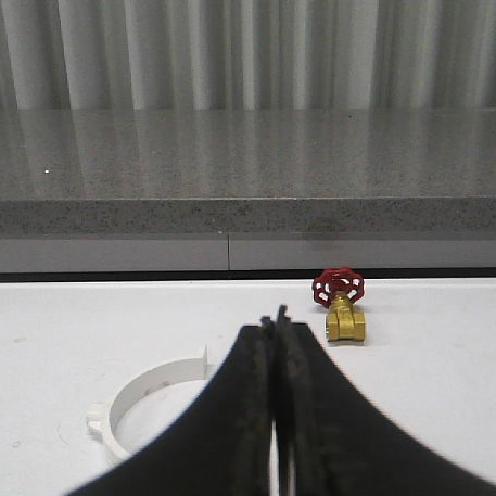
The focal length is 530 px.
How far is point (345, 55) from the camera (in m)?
1.090
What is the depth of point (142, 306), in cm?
54.8
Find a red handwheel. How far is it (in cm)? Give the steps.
Position in the image: (333, 281)
Edges: (312, 290), (363, 284)
Size in the image = √((363 − 312)² + (290 − 284)²) = 51 px
Real size ≈ 5.0 cm
Distance from the camera = focal length × real size / size in the image = 530 × 5.0 / 51 = 52.0 cm
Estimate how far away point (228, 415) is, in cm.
8.2
